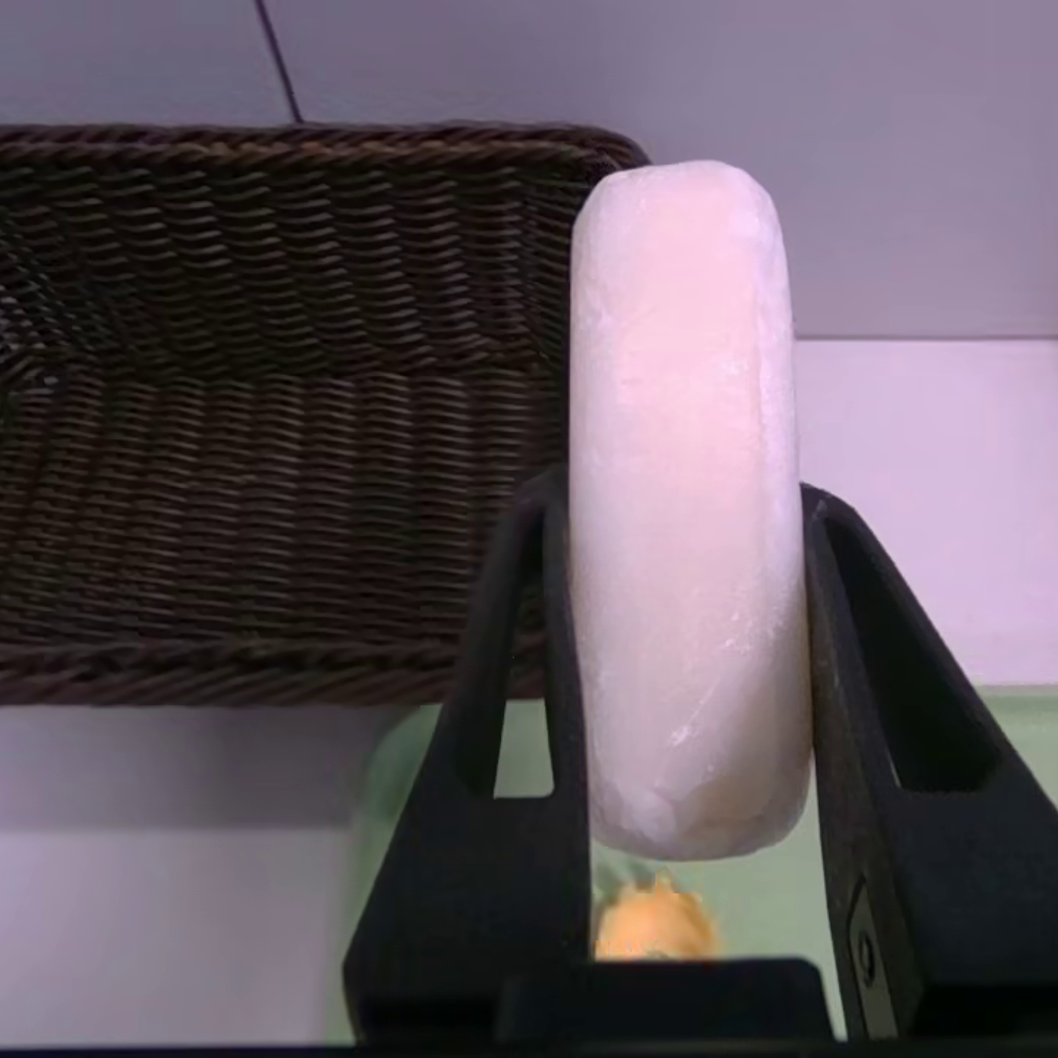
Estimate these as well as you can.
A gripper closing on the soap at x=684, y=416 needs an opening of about 3.7 centimetres.
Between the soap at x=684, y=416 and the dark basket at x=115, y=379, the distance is 32.7 centimetres.
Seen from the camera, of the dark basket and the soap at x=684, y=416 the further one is the dark basket.
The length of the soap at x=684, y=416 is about 11.6 centimetres.
